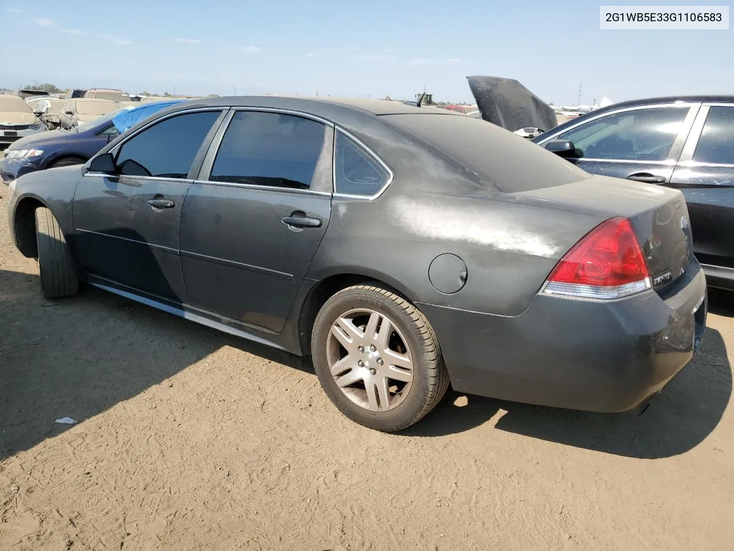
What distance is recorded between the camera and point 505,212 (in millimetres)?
2434

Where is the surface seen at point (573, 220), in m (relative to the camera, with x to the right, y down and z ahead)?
(0.84, -0.22, 2.34)

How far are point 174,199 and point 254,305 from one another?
86cm

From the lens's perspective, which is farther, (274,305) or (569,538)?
(274,305)

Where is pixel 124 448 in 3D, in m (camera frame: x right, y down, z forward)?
(-1.14, 0.81, 2.70)

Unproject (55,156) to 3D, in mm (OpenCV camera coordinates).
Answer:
(-4537, -1727, 8414)

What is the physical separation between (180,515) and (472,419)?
1513 millimetres

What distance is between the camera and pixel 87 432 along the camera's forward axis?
9.23 ft

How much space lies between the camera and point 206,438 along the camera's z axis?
281 centimetres

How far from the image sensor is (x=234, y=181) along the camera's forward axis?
10.8 feet

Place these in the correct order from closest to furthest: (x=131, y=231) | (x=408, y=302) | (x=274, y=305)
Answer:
(x=408, y=302) → (x=274, y=305) → (x=131, y=231)

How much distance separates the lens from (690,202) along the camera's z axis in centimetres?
421

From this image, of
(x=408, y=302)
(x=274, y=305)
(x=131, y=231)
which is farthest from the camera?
(x=131, y=231)

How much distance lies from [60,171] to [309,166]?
8.07 ft

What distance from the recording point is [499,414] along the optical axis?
3.10m

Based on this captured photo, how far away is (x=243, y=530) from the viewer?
2240mm

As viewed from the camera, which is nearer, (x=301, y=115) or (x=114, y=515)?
(x=114, y=515)

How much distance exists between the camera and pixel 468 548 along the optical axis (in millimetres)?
2184

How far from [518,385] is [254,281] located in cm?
151

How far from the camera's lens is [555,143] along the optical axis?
4.53 m

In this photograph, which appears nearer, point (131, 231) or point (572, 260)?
point (572, 260)

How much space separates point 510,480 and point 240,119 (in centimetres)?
244

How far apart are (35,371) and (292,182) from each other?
6.21ft
